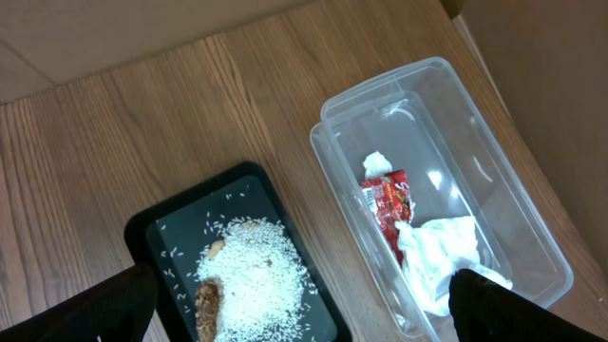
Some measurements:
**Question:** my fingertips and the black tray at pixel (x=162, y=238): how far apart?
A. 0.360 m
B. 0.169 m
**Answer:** A

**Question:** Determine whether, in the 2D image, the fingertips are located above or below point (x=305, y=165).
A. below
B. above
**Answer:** A

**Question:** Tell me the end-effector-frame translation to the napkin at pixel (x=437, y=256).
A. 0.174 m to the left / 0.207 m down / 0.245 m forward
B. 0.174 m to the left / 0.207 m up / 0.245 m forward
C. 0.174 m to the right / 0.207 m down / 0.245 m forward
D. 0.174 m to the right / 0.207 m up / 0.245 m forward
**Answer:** C

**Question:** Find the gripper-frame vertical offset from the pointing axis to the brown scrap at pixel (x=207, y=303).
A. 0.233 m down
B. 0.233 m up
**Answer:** A

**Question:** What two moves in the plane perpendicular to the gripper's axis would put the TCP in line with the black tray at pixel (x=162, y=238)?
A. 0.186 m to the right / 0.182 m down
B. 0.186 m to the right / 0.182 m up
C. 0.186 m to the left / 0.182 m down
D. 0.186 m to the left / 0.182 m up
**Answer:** C

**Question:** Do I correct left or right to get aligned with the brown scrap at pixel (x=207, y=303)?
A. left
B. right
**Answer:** A

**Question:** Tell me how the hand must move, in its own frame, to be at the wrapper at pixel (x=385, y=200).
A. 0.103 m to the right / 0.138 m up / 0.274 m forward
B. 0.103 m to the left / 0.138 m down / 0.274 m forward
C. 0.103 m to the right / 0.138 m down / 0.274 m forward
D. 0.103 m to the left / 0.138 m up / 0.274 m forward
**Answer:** C

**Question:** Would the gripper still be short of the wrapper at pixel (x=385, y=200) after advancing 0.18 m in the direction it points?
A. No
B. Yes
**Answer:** B

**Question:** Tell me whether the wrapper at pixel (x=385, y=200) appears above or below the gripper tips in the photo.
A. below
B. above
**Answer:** B

